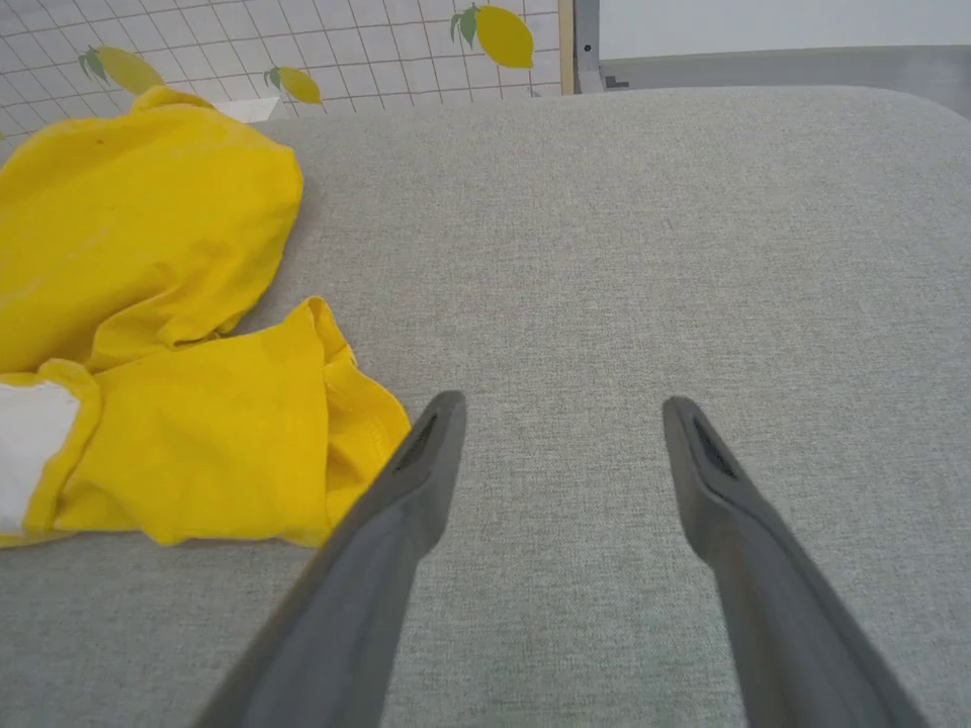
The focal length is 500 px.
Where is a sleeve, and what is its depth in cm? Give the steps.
Position in the image: (233, 436)
Edges: (57, 512), (390, 394)
Apparent span = √((390 − 57)² + (512 − 394)²) = 353 px
Actual span ≈ 11.7 cm
Depth = focal length × actual span / apparent span = 500 × 11.7 / 353 = 16.6 cm
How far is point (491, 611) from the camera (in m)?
0.153
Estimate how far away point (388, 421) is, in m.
0.182
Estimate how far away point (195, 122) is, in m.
0.246
